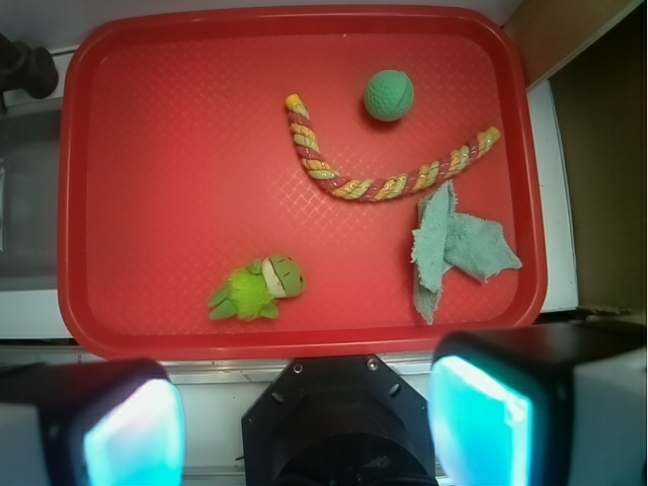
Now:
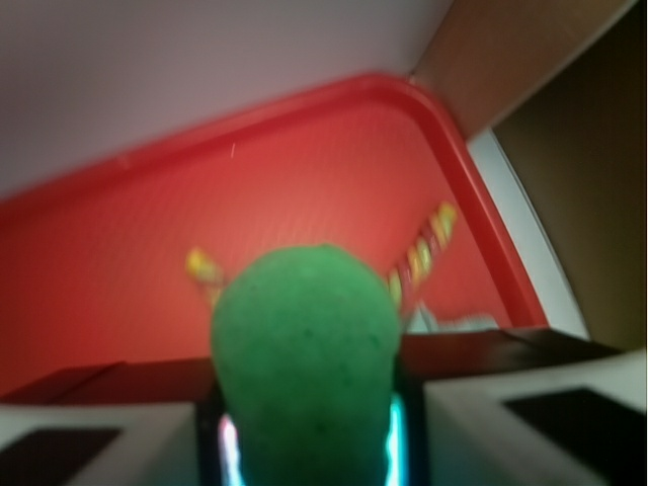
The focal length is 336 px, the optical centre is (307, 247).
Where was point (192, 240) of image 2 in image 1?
[293, 89]
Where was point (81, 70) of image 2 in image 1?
out of view
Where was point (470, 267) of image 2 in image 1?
[496, 182]
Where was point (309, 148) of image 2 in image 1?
[401, 52]
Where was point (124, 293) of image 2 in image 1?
[231, 111]
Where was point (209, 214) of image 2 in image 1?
[310, 75]
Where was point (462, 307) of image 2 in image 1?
[479, 209]
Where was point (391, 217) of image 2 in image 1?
[447, 123]
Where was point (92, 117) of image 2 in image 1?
out of view
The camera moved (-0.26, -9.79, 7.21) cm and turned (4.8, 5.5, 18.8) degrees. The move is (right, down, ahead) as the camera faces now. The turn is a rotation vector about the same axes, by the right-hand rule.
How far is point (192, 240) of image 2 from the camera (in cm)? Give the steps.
Match in image 1: (293, 89)
Lens distortion: small
Without the rotation = (293, 89) rotated by (-4.8, -5.5, -18.8) degrees = (217, 137)
Shift in y = 137 - 240 = -103 px
Pixels from centre = 137 - 247 = -110 px
Depth = (focal length * move down - pixels from centre * move ahead) / shift = (336 * (-9.79) - (-110) * 7.21) / (-103) = (-3289.44 - (-793.1)) / (-103) = -2496.34 / (-103) = 24.2 cm
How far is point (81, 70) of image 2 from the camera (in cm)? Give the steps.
Match in image 1: out of view, so can't triangulate
Depth ≈ 17.0 cm
